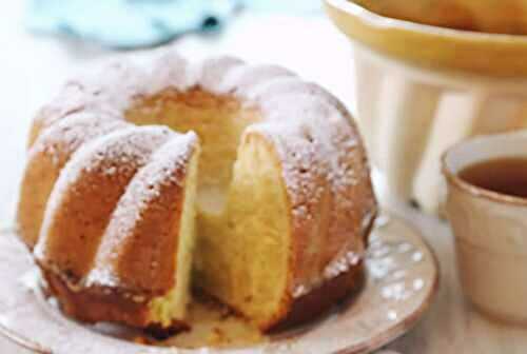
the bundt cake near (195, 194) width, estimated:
21.5 cm
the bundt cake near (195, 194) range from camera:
96.1 cm
